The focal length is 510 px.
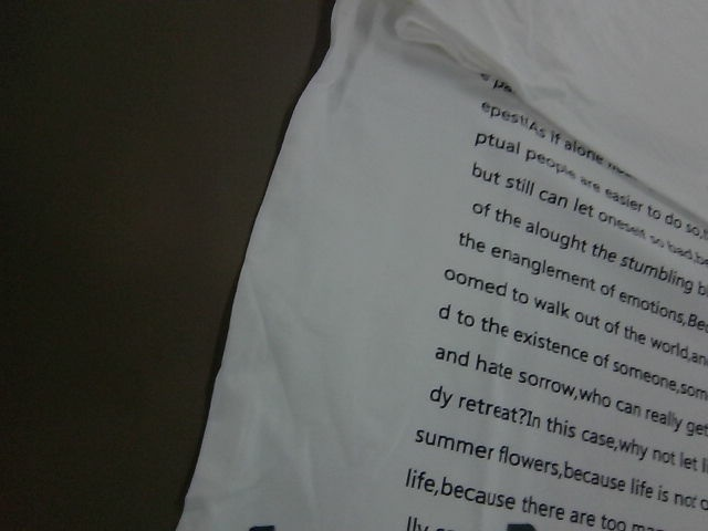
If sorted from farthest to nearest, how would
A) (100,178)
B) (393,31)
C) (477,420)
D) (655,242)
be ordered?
(655,242) > (393,31) > (477,420) > (100,178)

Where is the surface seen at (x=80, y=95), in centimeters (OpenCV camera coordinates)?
(-12.9, -8.1, 24.1)

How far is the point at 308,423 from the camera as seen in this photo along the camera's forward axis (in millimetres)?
248

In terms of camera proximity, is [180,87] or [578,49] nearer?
[180,87]

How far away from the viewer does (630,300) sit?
0.323 meters

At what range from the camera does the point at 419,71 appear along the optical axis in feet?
1.002

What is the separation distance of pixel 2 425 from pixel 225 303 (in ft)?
0.335

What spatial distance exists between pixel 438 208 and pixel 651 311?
157 mm

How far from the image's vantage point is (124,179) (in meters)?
0.241

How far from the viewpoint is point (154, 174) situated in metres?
0.246

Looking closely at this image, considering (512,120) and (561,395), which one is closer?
(561,395)

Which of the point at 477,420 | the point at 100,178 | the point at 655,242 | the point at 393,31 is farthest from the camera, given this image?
the point at 655,242

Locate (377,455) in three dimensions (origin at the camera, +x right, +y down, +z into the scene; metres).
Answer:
(0.012, 0.093, 0.255)

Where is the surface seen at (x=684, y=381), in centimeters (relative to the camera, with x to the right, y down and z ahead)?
(20.8, 7.1, 32.3)

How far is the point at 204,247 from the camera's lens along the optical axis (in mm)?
248

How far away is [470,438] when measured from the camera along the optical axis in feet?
0.891

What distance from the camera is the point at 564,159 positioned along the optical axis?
1.081 ft

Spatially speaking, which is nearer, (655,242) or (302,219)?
(302,219)

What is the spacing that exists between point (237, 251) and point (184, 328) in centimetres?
4.4

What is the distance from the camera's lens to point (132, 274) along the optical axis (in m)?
0.235

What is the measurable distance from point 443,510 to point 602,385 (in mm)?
122

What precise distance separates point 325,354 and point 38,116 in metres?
0.173

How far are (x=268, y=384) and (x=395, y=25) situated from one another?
215 mm
